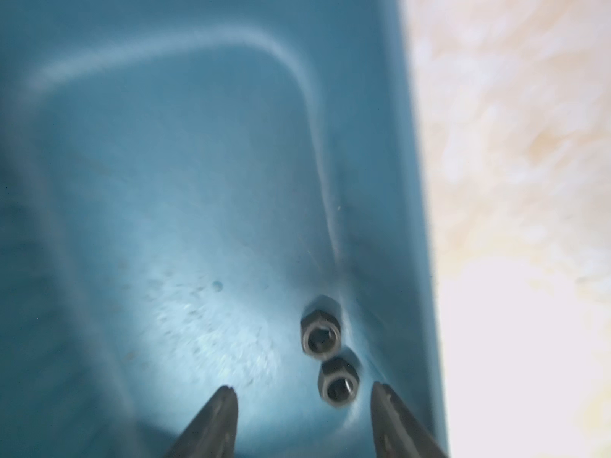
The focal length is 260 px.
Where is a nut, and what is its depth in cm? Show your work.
Position in the image: (339, 377)
Edge pixels: (318, 378), (358, 386)
Apparent size = sqrt((358 - 318)^2 + (386 - 378)^2) = 41 px
True size: about 2.2 cm
Depth = focal length * true size / apparent size = 260 * 2.2 / 41 = 14.0 cm
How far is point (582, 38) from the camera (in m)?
0.134
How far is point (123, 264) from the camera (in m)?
0.132
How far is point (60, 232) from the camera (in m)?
0.125
